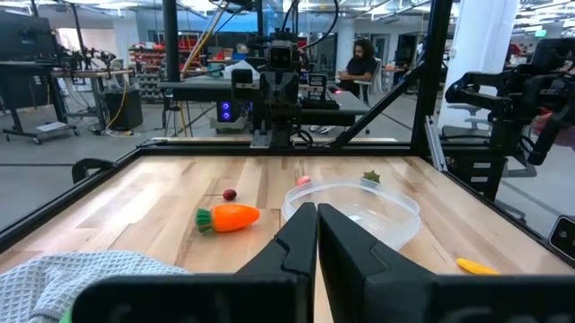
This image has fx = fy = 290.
the orange carrot at 230,216 major axis length	9 cm
width across the orange carrot at 230,216	4 cm
front-most of the red strawberry at 230,194, the orange carrot at 230,216	the orange carrot
